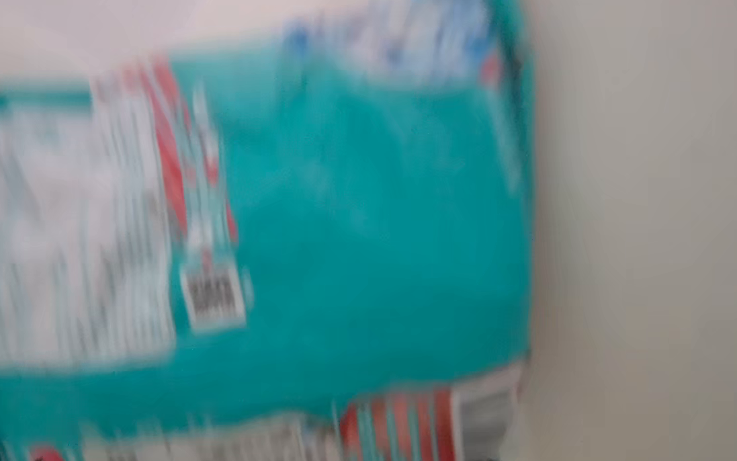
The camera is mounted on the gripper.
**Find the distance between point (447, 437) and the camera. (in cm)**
11.3

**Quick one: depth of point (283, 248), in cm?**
9.8

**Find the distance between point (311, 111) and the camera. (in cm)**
9.7

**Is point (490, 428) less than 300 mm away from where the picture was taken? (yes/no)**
Yes.

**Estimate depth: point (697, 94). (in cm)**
12.1

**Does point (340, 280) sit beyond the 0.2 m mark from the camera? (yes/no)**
No.

